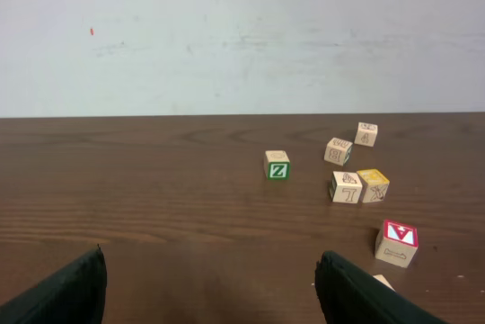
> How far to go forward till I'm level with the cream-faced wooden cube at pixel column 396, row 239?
14.7cm
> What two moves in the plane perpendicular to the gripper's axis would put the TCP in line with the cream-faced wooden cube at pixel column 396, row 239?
right: 17.8cm and down: 11.8cm
